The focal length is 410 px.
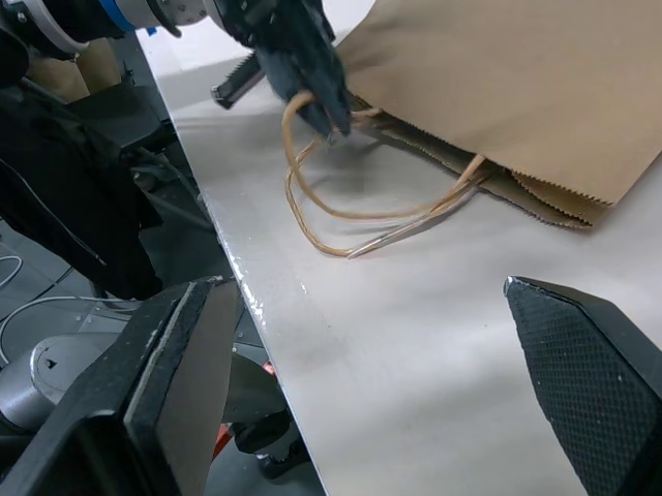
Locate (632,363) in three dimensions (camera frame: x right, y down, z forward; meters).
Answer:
(0.048, 0.018, 0.062)

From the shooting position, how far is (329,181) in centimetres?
23.7

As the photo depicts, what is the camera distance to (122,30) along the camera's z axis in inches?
10.29

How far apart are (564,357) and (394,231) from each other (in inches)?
5.17

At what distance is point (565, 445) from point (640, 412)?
0.071 ft

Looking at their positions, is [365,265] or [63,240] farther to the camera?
[63,240]

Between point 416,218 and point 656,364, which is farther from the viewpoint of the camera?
point 416,218

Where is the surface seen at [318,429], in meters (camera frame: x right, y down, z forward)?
(-0.003, 0.067, 0.151)

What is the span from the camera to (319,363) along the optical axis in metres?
0.168

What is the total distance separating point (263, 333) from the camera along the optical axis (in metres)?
0.181

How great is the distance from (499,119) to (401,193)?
61 mm

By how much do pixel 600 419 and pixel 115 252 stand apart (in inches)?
38.60

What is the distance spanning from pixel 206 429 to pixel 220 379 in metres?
0.012

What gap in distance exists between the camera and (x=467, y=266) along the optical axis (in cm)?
18.5

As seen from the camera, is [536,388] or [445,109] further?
[445,109]

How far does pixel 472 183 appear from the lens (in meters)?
0.211

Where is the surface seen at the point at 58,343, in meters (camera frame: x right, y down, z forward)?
(-0.220, 0.078, 0.335)

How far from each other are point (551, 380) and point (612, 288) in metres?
0.111

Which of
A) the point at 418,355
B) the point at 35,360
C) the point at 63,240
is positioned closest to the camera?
the point at 418,355

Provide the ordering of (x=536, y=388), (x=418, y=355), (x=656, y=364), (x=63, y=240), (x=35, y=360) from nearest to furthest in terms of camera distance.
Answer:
(x=656, y=364), (x=536, y=388), (x=418, y=355), (x=35, y=360), (x=63, y=240)

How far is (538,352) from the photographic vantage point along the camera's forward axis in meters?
0.087

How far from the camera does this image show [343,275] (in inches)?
7.65

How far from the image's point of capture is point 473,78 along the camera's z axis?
0.222 metres
